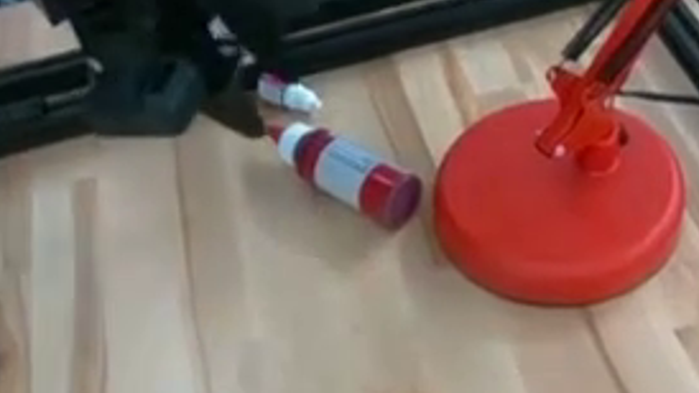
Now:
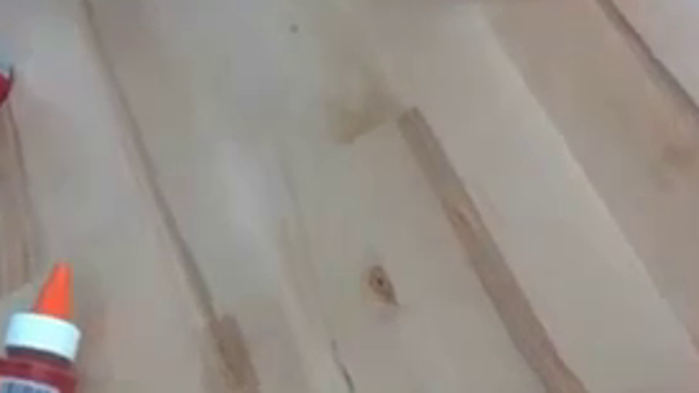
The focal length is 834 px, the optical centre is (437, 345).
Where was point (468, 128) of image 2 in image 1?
out of view
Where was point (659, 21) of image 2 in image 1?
out of view
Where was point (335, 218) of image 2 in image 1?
out of view
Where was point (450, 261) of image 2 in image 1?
out of view
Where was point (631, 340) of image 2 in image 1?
out of view
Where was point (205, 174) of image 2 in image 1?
out of view
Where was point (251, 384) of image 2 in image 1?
out of view
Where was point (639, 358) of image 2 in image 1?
out of view
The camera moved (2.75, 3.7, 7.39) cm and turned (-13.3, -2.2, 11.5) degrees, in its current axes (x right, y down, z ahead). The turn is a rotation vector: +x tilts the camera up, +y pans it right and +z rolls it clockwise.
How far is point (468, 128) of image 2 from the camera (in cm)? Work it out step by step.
In image 1: out of view, so can't triangulate
Depth by eye ~ 34.8 cm
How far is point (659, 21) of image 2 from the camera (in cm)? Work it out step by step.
In image 1: out of view, so can't triangulate
Depth by eye ~ 34.5 cm
